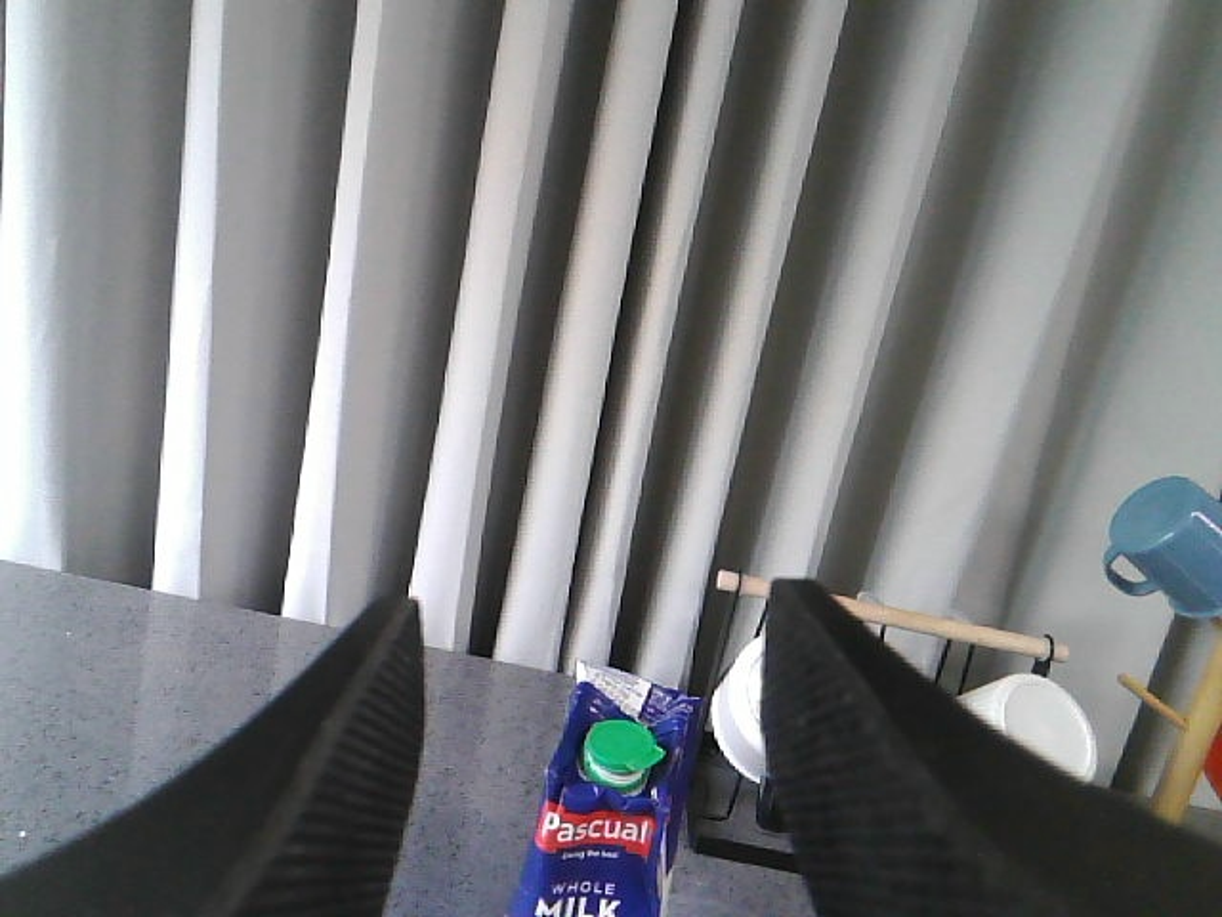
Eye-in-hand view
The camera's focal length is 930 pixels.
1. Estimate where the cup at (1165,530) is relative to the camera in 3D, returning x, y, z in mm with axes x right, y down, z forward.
(371, 76, 633)
